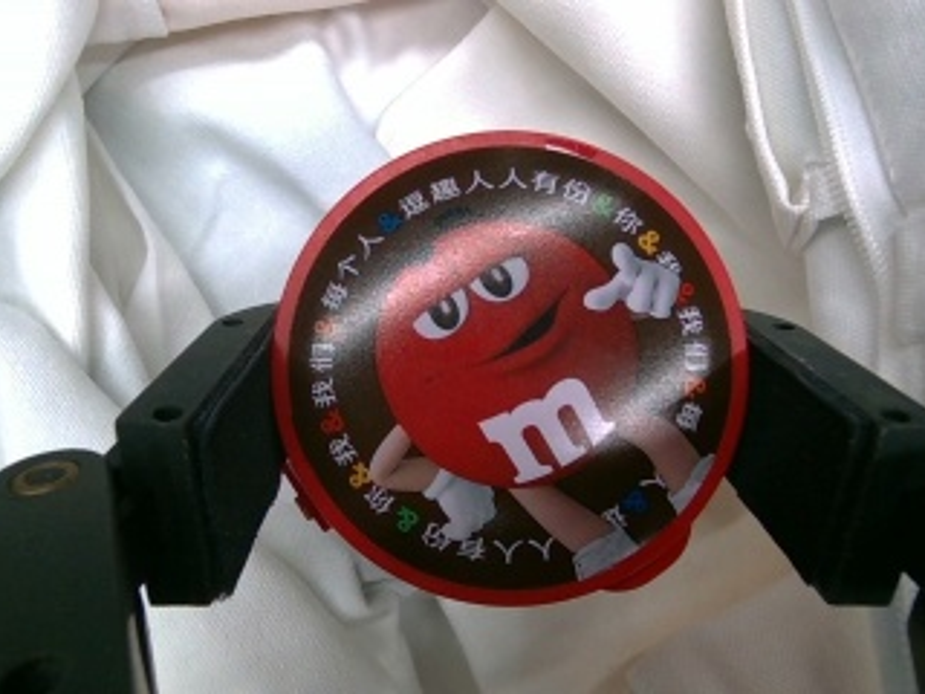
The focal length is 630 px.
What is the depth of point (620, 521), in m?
0.08
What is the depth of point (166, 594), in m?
0.07
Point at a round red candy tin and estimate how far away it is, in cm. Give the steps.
Pixel: (513, 380)
Opposite edges: (276, 368), (744, 368)
Span in pixels = 744 − 276 = 468 px
True span ≈ 5.9 cm
Depth = focal length × true span / span in pixels = 630 × 5.9 / 468 = 7.9 cm
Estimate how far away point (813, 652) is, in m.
0.12
